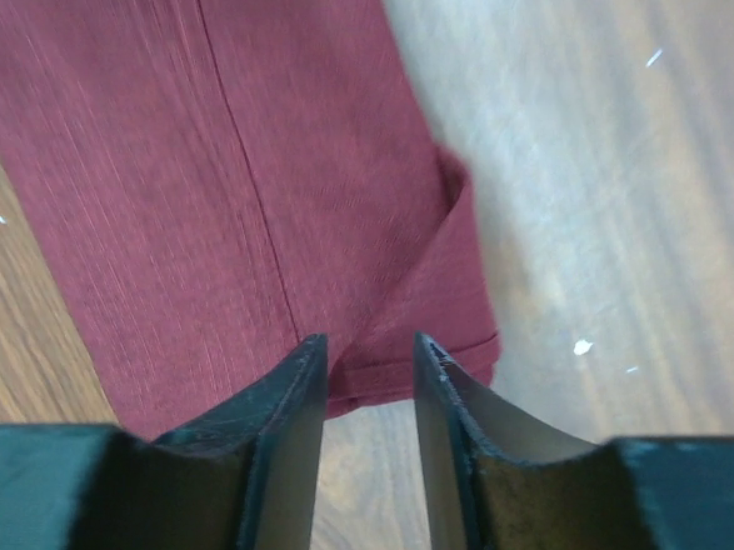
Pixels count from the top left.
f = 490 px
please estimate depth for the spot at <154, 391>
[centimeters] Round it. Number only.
22
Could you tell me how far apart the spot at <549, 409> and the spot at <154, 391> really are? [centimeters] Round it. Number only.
17
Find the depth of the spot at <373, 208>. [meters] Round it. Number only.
0.18
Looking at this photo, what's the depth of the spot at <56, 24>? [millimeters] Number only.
193
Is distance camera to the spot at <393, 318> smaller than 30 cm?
yes
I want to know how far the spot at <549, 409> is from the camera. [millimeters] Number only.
195
